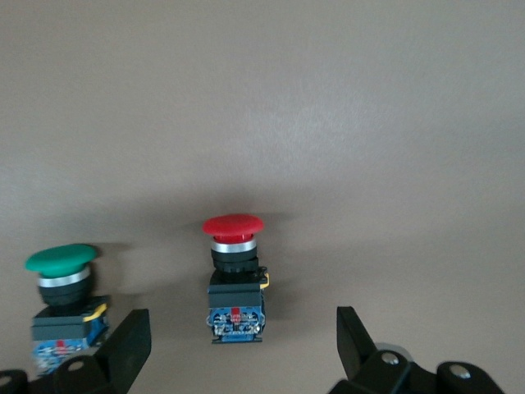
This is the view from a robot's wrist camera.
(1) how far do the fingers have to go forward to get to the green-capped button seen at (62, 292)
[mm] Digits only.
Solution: 37
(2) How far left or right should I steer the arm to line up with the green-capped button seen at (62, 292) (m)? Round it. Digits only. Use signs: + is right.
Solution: -0.12
